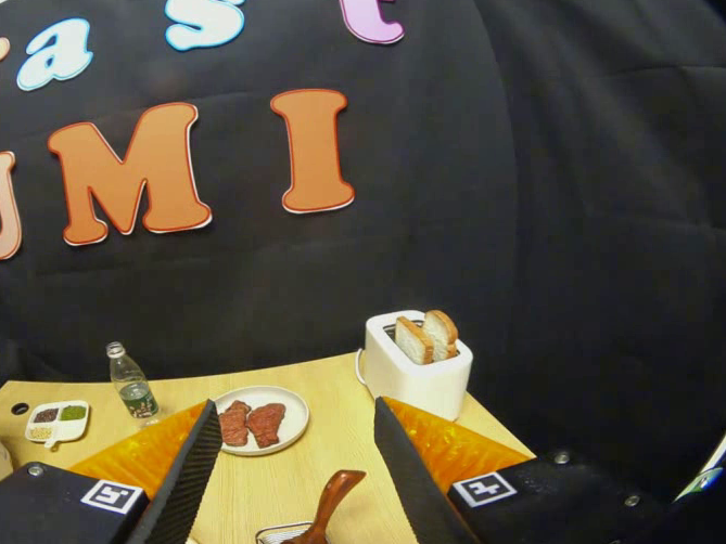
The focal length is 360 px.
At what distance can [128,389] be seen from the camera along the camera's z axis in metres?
0.455

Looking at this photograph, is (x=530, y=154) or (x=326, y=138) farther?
(x=530, y=154)

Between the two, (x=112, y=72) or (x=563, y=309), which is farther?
(x=563, y=309)

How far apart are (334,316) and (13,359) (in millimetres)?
943

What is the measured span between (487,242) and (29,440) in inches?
47.20

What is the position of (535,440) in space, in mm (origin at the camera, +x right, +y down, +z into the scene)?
(529, 548, 817)

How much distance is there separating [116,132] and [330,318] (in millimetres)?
688

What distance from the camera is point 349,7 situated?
2.006ft

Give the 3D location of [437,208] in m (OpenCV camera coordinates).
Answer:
(0.184, -0.168, 0.818)

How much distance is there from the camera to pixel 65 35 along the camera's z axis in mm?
401

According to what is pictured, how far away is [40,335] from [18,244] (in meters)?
0.283

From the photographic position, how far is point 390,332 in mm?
591

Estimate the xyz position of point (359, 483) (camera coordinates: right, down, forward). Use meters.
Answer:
(0.014, 0.343, 0.417)

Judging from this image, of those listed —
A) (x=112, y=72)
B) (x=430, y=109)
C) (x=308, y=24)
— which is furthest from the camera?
(x=430, y=109)

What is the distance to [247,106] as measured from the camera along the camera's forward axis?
2.043 feet

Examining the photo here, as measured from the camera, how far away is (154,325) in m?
0.701

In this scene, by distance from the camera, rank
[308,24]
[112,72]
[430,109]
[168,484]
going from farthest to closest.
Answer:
1. [430,109]
2. [308,24]
3. [112,72]
4. [168,484]

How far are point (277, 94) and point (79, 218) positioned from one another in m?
0.540

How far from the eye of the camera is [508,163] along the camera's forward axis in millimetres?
852

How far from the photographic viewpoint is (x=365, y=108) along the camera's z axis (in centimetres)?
69.9

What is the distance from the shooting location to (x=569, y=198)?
2.338ft

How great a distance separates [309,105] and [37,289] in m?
0.829

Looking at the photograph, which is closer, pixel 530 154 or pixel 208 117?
pixel 208 117
